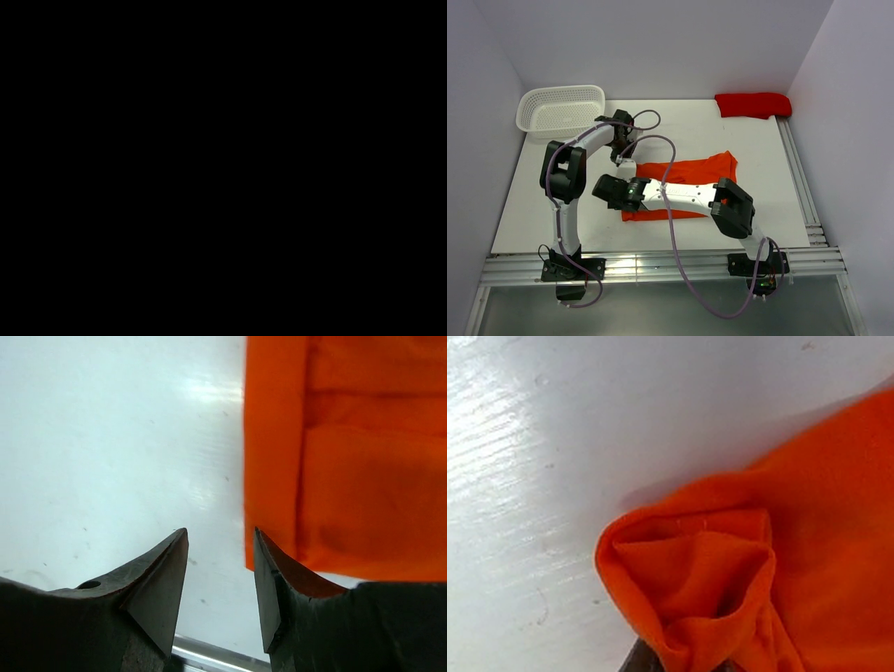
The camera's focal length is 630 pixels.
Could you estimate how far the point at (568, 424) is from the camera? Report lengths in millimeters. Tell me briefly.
The point at (568, 424) sits 128 millimetres from the camera.
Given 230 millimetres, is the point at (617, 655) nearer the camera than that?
yes
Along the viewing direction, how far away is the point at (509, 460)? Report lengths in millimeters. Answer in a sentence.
The distance between the lens and the point at (509, 460) is 132 millimetres.
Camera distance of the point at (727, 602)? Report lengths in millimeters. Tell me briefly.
The point at (727, 602) sits 141 millimetres from the camera.
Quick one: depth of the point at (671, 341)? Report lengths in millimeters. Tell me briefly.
The depth at the point at (671, 341) is 120 millimetres.
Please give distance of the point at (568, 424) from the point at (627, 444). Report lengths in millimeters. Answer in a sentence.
distance from the point at (568, 424) to the point at (627, 444) is roughly 12 millimetres
